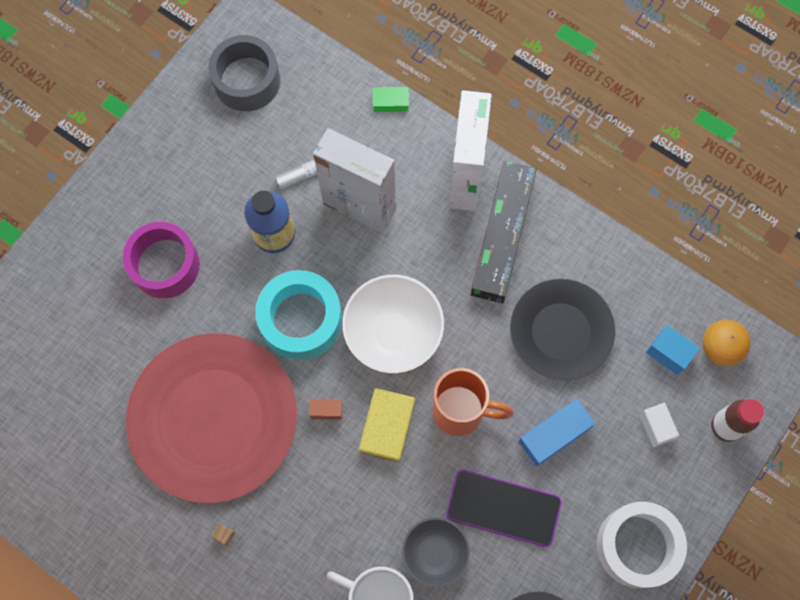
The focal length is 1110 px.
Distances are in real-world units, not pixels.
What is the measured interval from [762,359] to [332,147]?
25.64 inches

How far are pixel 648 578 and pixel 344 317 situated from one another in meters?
0.51

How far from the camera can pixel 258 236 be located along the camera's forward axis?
1501 millimetres

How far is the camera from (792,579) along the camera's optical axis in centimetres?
201.8

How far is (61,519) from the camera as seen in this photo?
146.2 centimetres

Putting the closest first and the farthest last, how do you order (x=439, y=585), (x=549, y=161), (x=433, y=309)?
(x=439, y=585)
(x=433, y=309)
(x=549, y=161)

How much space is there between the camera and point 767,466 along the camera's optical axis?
207.4 cm

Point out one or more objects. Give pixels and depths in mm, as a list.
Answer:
- sponge [387, 425]: 1465 mm
- plate [211, 417]: 1494 mm

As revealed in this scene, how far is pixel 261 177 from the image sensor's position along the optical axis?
159.3 centimetres

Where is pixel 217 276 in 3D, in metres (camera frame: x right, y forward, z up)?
(-0.256, 1.553, 0.033)

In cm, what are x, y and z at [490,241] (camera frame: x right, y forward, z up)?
(12.4, 152.5, 8.0)

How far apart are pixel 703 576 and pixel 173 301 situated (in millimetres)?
1110

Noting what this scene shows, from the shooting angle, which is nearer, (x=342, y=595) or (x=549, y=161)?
(x=342, y=595)

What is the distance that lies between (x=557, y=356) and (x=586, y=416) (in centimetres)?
9.8

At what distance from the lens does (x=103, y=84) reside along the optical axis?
7.554 ft

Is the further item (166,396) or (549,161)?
(549,161)

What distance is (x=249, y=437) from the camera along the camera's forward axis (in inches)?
58.50

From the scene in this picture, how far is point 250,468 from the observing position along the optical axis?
146.8cm
